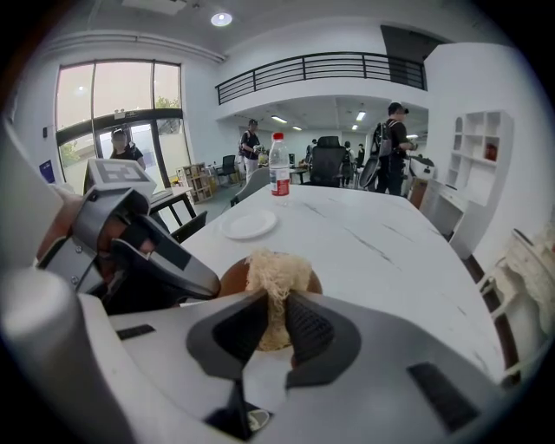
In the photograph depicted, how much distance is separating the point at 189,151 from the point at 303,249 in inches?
185.04

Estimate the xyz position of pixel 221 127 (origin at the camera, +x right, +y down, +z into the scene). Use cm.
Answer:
(-202.4, -343.0, 371.8)

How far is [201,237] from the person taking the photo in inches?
11.87

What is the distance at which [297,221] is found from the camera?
0.344 meters

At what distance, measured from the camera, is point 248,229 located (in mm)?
319

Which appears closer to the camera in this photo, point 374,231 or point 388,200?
point 374,231

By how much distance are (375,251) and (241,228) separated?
1.016 ft

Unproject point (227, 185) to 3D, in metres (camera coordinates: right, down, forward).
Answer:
(-1.730, -1.331, 4.092)

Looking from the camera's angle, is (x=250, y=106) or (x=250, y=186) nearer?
(x=250, y=186)

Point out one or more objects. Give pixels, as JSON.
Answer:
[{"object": "scrubber", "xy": [275, 271]}, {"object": "bowl", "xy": [231, 280]}]

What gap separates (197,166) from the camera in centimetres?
248.9

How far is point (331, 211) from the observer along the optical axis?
15.04 inches

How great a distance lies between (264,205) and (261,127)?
19.139ft

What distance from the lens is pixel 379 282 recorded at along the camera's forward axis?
0.172 metres

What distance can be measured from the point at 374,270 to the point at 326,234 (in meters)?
0.126

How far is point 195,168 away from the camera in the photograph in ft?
8.135

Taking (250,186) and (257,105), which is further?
(257,105)

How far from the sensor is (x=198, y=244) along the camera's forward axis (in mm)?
276
